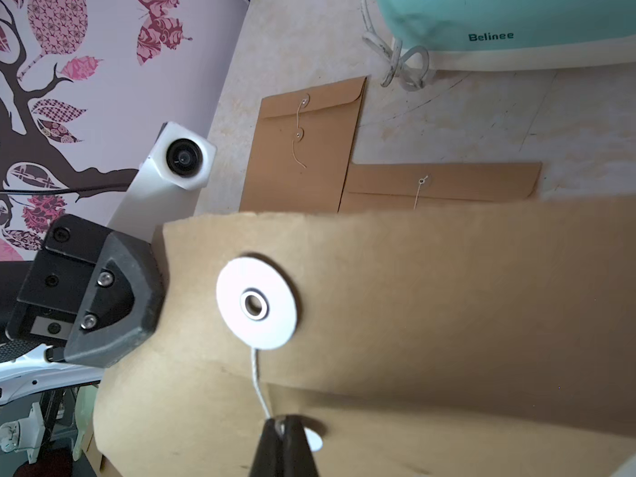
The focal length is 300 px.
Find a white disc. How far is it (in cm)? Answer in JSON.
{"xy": [256, 300], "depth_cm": 8.5}
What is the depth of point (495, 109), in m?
0.367
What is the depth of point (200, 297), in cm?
10.0
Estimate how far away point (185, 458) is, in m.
0.140
